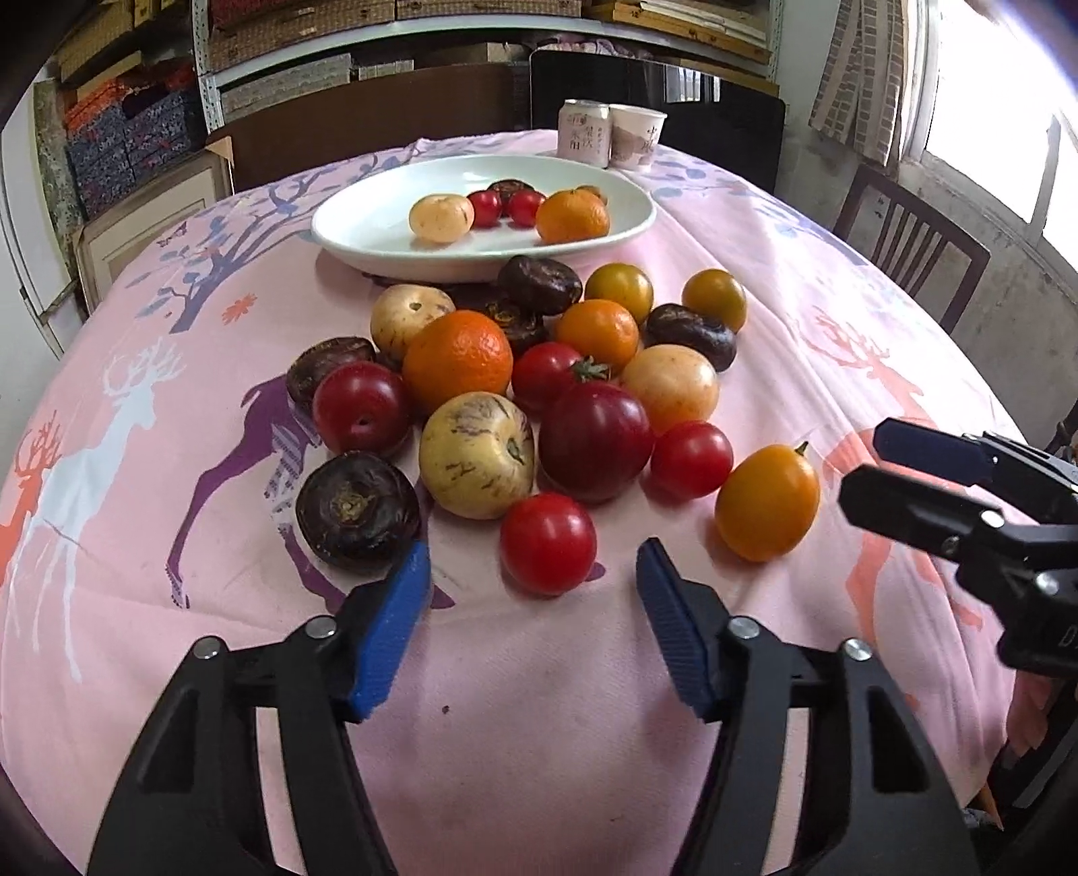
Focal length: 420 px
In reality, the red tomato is 3 centimetres wide.
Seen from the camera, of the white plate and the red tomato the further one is the white plate.
